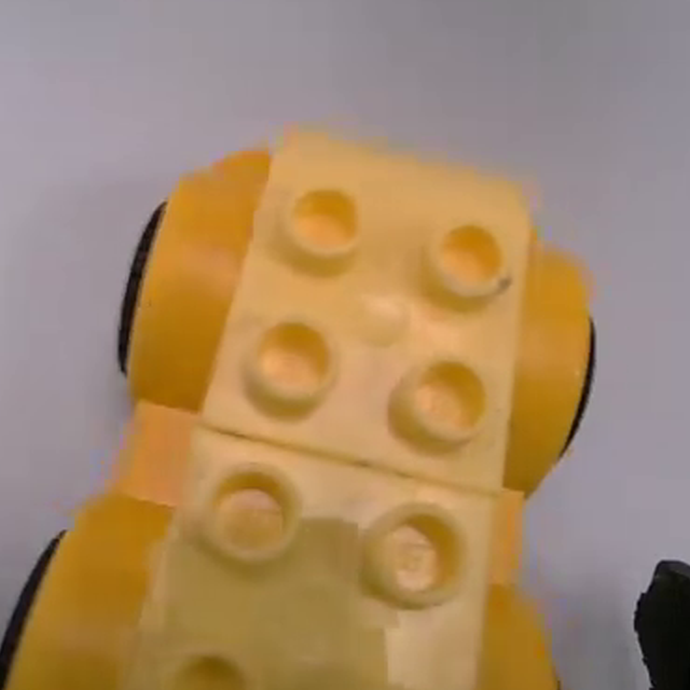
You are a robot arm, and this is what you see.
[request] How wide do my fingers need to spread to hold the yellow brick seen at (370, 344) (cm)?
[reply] About 3.1 centimetres, judging by the image.
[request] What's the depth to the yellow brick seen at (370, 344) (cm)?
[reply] It's roughly 7.7 centimetres from the lens.
